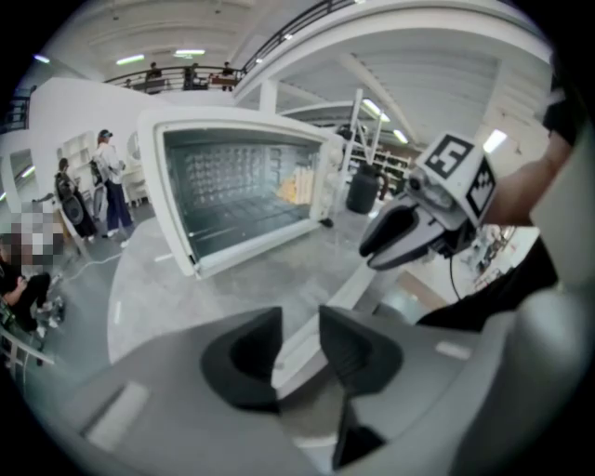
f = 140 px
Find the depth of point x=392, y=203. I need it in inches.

The depth is 7.3 inches.

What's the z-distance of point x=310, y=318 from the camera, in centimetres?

About 20.5 centimetres from the camera.

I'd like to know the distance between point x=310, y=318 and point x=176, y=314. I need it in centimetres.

My estimate is 22.1 centimetres.

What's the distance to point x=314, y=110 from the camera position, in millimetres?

Estimated at 1445 millimetres.

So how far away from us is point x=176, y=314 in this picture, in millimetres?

It's roughly 166 millimetres from the lens.

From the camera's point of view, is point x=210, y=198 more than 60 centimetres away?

No

